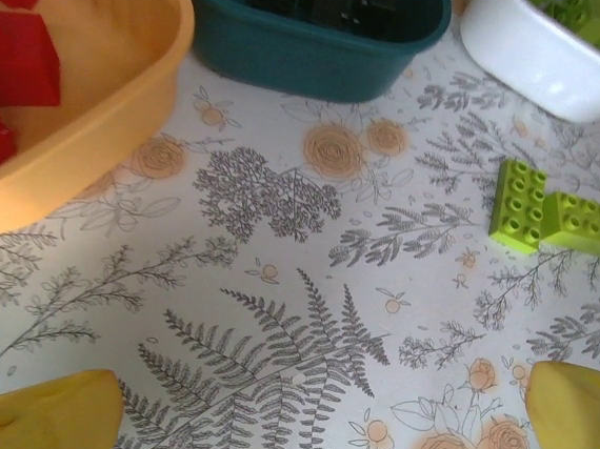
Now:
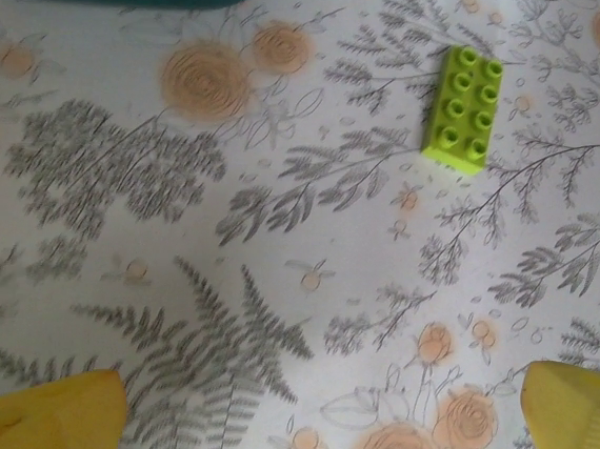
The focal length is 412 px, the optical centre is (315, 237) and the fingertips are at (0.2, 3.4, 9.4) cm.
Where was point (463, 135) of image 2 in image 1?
[522, 224]
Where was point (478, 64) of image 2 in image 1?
[529, 173]
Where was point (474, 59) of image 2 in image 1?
[525, 169]
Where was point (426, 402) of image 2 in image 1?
[473, 421]
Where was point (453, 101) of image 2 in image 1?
[513, 199]
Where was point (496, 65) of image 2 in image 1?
[541, 175]
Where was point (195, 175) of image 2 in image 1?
[318, 213]
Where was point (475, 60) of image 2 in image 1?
[526, 170]
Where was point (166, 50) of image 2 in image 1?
[309, 125]
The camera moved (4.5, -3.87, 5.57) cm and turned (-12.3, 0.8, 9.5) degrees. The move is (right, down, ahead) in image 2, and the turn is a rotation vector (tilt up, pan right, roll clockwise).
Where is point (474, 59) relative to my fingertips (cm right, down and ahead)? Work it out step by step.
Same point in image 1: (525, 169)
Lens distortion: small
Corrected for the turn = (525, 169) rotated by (12.3, -0.8, -9.5) degrees = (510, 38)
Disparity in x = 510 - 474 = 36 px
Pixels from centre = 510 - 315 = 195 px
Depth = (focal length * move right - pixels from centre * move ahead) / disparity = (412 * 4.5 - 195 * 5.57) / 36 = (1854 - 1086.15) / 36 = 767.85 / 36 = 21.3 cm
Right of the camera = (x - centre x) * depth / focal length = (474 - 315) * 21.3 / 412 = 8.2 cm
Down from the camera = (y - centre y) * depth / focal length = (59 - 237) * 21.3 / 412 = -9.2 cm
From the fingertips = (right, down, depth) - fingertips = (8.2, -9.2, 21.3) - (0.2, 3.4, 9.4) = (8.0, -12.6, 11.9) cm
Between the fingers? no
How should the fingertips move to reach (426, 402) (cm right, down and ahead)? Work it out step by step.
Same point in image 1: (473, 421)
Lens distortion: small
Corrected for the turn = (473, 421) rotated by (12.3, -0.8, -9.5) degrees = (476, 297)
Disparity in y = 297 - 402 = -105 px
Pixels from centre = 297 - 237 = 60 px
Depth = (focal length * move down - pixels from centre * move ahead) / disparity = (412 * (-3.87) - 60 * 5.57) / (-105) = (-1594.44 - 334.2) / (-105) = -1928.64 / (-105) = 18.4 cm
Right of the camera = (x - centre x) * depth / focal length = (426 - 315) * 18.4 / 412 = 5.0 cm
Down from the camera = (y - centre y) * depth / focal length = (402 - 237) * 18.4 / 412 = 7.4 cm
From the fingertips = (right, down, depth) - fingertips = (5.0, 7.4, 18.4) - (0.2, 3.4, 9.4) = (4.8, 4.0, 9.0) cm
Between the fingers? no
